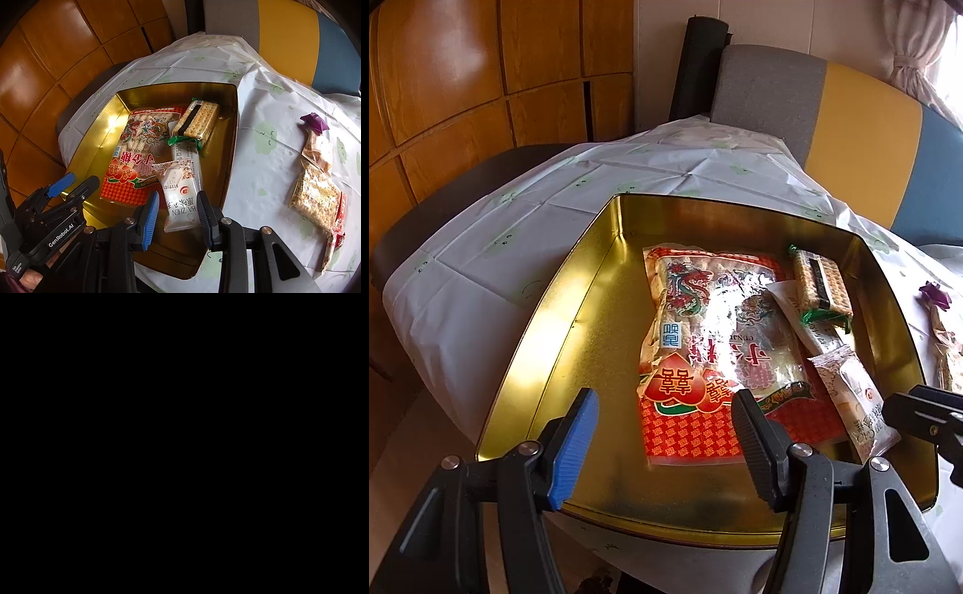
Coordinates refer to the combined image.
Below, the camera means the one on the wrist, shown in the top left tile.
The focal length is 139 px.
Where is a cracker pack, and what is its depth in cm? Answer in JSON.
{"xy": [198, 121], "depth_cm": 20.1}
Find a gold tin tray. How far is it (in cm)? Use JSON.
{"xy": [95, 144], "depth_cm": 27.2}
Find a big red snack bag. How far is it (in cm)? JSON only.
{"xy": [137, 155], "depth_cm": 23.0}
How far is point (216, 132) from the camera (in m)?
0.219
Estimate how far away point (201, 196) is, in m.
0.109
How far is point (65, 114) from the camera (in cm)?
53.7
